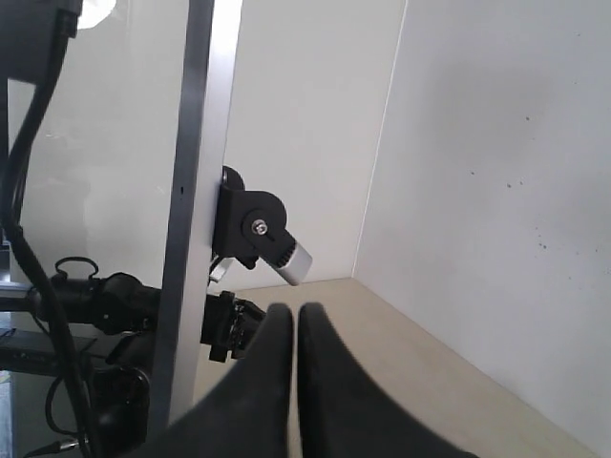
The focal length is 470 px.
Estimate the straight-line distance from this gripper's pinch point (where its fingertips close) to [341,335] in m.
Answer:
1.054

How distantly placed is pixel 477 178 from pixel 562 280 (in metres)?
0.281

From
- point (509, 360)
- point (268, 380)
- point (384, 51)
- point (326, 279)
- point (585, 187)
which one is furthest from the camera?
point (326, 279)

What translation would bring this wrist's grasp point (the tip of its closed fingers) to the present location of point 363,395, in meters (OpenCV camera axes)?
(0.010, -0.002, -0.044)

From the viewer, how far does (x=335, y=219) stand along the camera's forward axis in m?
1.366

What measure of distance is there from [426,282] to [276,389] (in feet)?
3.895

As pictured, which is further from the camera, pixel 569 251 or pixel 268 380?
pixel 569 251

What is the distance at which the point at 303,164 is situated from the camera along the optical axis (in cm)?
124.5

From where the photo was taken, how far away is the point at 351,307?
1.286 m

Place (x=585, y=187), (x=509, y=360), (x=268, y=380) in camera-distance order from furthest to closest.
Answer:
(x=509, y=360) → (x=585, y=187) → (x=268, y=380)

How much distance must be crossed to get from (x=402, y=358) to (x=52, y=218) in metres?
0.814

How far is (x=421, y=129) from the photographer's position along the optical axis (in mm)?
1216

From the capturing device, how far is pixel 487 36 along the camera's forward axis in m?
1.044

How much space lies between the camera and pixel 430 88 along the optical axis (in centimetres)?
119.1

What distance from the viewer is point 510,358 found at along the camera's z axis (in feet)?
3.289

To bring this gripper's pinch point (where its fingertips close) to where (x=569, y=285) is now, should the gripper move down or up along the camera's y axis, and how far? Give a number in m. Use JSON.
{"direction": "down", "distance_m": 0.112}

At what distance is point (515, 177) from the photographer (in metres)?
0.988

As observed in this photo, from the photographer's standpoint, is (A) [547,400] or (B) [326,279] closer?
(A) [547,400]

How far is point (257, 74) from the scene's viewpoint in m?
1.096

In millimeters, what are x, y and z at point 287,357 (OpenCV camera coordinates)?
(-3, 28, 90)

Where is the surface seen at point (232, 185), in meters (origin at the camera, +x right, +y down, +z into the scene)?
(-0.044, -0.014, 0.289)

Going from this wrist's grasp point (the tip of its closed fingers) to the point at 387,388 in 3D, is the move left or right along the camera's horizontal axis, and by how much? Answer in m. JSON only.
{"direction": "right", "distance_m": 0.168}

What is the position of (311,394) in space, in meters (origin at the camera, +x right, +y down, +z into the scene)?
(0.001, 0.032, 0.081)

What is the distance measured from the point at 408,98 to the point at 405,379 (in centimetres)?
70.6

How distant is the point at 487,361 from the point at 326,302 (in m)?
0.428

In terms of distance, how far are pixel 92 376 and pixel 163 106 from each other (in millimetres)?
591
